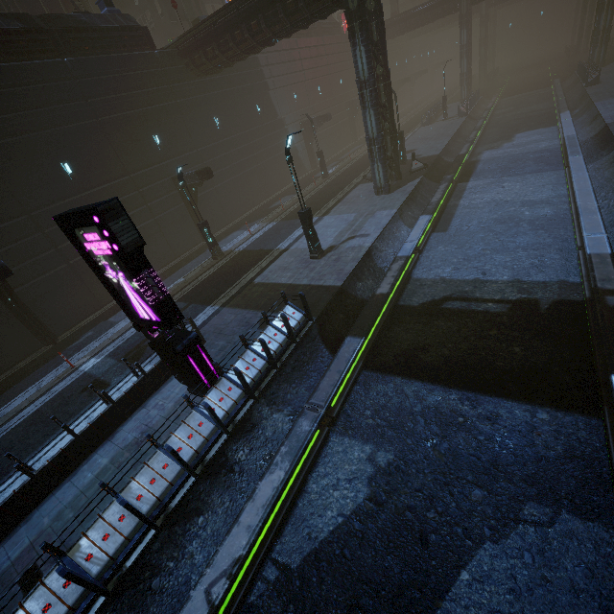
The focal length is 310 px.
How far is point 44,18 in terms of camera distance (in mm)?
16203

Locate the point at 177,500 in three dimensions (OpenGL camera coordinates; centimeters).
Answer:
(-298, -447, -709)

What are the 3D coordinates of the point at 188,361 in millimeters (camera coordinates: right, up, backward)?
(-3271, -1497, -8477)

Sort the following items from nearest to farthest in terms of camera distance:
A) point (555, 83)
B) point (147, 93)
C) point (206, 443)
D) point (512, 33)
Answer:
point (206, 443) < point (147, 93) < point (555, 83) < point (512, 33)

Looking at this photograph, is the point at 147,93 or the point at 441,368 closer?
the point at 441,368

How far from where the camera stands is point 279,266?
53.1 feet

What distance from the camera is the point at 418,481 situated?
702 centimetres

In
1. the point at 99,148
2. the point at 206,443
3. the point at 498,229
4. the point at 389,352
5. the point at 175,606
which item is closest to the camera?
the point at 175,606

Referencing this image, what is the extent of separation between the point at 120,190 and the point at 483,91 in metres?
54.2

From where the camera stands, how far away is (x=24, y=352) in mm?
15953

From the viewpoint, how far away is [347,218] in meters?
19.1

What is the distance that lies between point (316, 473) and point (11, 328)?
1723 centimetres

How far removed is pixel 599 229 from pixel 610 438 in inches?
346

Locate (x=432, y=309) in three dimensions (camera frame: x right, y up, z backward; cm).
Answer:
(474, -9, -1163)

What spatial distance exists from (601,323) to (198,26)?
25.4 metres

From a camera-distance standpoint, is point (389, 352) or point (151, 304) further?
point (389, 352)

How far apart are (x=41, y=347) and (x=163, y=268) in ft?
27.0

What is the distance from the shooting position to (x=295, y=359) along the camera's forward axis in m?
10.3

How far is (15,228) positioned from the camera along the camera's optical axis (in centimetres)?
1515

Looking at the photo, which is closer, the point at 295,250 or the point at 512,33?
the point at 295,250

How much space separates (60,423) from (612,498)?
13.2 metres

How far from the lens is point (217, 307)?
14406 millimetres

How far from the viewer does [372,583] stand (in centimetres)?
582
